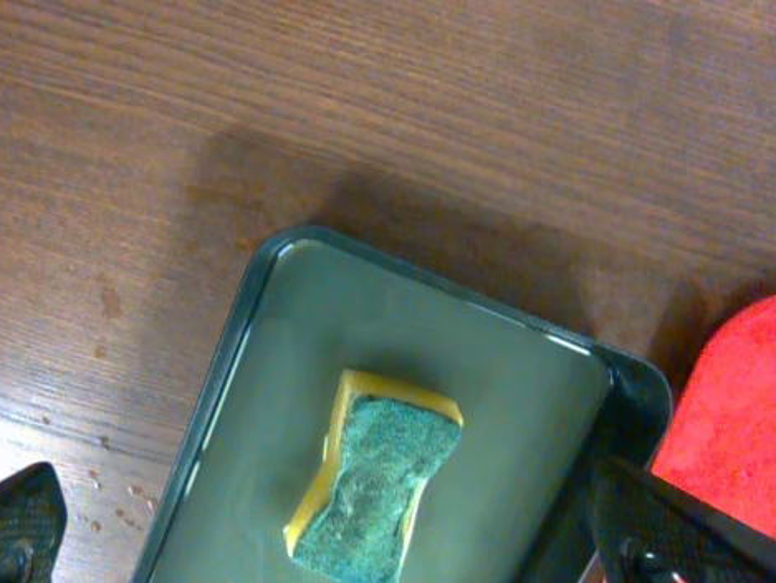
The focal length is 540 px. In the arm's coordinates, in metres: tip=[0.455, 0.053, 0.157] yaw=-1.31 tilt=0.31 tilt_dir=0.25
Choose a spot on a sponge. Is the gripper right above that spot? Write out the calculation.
Sponge: pixel (392, 436)
Spot straight below the gripper: (327, 319)
Gap right in the picture ≈ 0.029 m
Gap up in the picture ≈ -0.047 m
Picture right, in the arm's axes = (cos(yaw), sin(yaw)) = (cos(-1.31), sin(-1.31)) = (0.258, -0.966)
Picture up, in the arm's axes = (-sin(yaw), cos(yaw)) = (0.966, 0.258)
Move = gap right · picture right + gap up · picture up = 0.029 · (0.258, -0.966) + (-0.047) · (0.966, 0.258) = (-0.038, -0.040) m
Target = tip + move = (0.455, 0.053) + (-0.038, -0.040) = (0.417, 0.013) m
Distance to move = √((-0.038)² + (-0.040)²) = 0.055 m
Lined up (within 0.02 m)? 0.055 ≥ 0.02, so no
